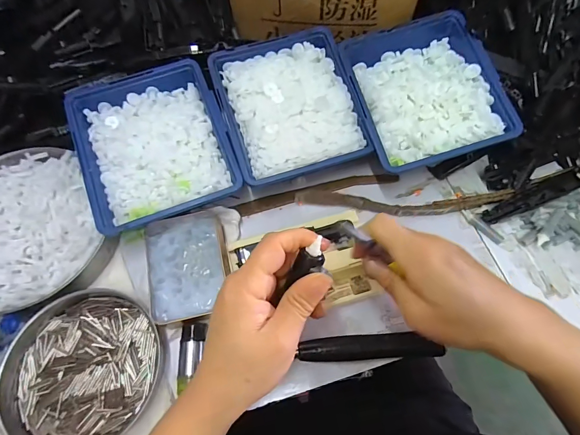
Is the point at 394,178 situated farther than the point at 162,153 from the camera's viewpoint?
Yes

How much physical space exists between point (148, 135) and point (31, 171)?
0.14 m

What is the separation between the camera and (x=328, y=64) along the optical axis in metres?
0.38

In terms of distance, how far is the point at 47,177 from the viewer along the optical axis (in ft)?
1.21

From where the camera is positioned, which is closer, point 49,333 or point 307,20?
point 49,333

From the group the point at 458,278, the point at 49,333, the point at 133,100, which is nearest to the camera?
the point at 458,278

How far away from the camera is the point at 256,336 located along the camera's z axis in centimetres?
20.1

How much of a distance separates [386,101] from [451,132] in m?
0.07

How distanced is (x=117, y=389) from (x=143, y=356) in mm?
33

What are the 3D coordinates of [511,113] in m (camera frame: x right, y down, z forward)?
(0.221, -0.103, 0.341)

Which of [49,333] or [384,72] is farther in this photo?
[384,72]

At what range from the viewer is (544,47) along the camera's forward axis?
376mm

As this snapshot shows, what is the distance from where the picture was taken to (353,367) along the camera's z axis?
314mm

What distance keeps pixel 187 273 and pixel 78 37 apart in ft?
1.02

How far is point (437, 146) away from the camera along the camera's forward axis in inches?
13.76

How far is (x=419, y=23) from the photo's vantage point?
386 mm

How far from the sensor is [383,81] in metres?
0.38

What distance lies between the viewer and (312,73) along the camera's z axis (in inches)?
14.75

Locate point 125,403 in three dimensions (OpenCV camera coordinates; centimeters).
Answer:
(-14.3, 16.1, 29.7)

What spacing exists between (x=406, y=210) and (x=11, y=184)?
423 mm

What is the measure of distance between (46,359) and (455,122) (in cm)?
45.8

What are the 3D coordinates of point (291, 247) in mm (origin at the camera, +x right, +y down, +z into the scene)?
(1, 19, 220)

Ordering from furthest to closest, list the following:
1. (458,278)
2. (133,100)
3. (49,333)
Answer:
1. (133,100)
2. (49,333)
3. (458,278)
